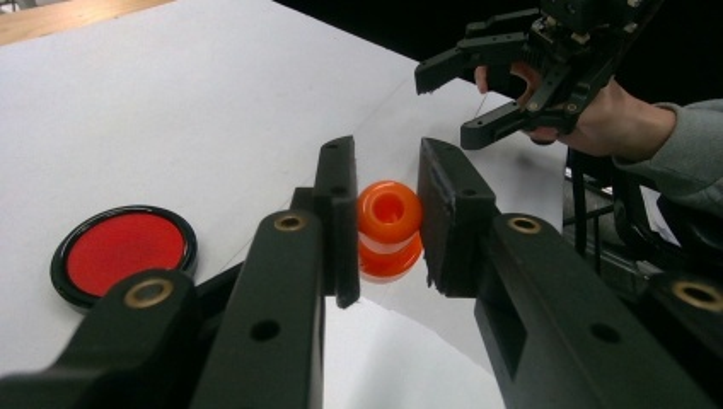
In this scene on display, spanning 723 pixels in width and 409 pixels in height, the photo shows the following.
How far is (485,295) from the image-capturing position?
0.269ft

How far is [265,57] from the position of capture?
15.96 inches

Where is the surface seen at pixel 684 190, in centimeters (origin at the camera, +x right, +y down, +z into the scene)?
(28.2, -1.3, 32.0)

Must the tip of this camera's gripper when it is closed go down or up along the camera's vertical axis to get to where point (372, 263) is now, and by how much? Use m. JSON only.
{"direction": "down", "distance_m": 0.022}

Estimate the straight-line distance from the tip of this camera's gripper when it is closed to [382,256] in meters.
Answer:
0.020

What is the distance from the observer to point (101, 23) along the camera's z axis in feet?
1.246

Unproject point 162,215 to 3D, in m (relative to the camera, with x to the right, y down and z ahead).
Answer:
(-0.119, 0.006, 0.220)

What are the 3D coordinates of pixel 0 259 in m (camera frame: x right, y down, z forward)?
(-0.191, 0.029, 0.195)

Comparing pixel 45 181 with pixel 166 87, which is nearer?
pixel 45 181

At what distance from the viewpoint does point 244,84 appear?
0.360 metres

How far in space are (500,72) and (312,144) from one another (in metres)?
0.166

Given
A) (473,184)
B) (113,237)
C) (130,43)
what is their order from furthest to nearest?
(130,43), (113,237), (473,184)

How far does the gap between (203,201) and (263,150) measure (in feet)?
0.229

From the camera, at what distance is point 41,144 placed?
0.834 feet

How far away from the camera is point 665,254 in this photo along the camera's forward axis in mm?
687

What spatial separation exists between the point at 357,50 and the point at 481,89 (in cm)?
20.9

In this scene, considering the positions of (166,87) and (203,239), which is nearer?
(203,239)

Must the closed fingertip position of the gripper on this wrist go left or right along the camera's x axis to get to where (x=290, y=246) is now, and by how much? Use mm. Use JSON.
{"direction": "left", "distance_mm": 18}

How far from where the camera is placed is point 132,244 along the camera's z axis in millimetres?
205

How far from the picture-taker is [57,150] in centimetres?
25.3

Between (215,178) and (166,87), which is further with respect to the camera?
(166,87)

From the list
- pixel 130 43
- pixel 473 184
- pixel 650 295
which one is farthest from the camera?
pixel 130 43

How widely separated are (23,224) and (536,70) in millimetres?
352

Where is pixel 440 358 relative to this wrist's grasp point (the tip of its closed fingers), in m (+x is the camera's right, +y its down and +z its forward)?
(0.040, 0.092, 0.102)

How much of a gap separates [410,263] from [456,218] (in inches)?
1.40

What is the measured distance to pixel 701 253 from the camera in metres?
0.317

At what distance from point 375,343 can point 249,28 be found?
0.404 meters
